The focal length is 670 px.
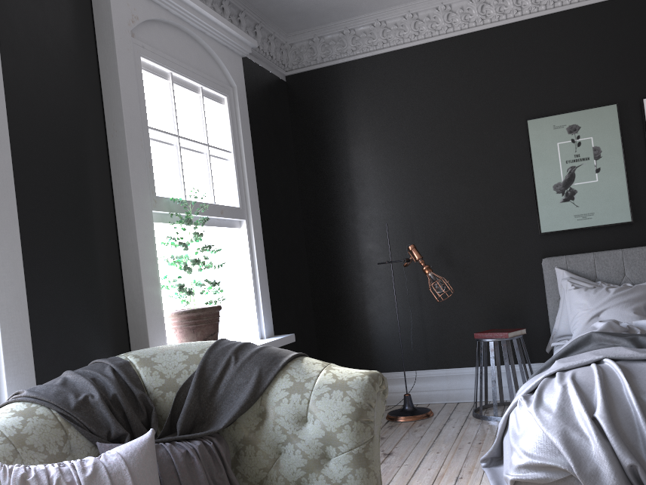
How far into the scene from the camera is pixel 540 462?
3507 millimetres

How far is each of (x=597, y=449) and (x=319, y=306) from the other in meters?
3.90

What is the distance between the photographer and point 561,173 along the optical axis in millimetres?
6196

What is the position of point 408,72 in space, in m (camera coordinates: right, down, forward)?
(0.85, -1.68, 6.72)

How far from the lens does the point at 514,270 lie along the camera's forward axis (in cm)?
636

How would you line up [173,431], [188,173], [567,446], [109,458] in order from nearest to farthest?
[109,458]
[173,431]
[567,446]
[188,173]

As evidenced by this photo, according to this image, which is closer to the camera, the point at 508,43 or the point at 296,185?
the point at 508,43

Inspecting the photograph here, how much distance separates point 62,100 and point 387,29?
392 centimetres

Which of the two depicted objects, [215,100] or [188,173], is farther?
[215,100]

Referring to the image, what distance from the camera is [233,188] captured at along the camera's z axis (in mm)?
5395

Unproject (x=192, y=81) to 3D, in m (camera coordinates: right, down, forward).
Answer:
(-0.96, -1.18, 4.95)

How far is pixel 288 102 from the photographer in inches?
281

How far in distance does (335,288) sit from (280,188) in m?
1.19

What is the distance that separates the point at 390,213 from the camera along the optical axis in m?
6.76

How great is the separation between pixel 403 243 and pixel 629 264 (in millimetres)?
2042

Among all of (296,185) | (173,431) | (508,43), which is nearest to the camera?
(173,431)

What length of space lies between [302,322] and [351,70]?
2.61 meters

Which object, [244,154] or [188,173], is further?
[244,154]

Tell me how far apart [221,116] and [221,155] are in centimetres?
34

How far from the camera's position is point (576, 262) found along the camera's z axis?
604cm

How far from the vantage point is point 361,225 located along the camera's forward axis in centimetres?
685

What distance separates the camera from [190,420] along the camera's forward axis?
267cm

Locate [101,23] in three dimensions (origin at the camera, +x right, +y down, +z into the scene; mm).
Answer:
(-1337, -1321, 4041)
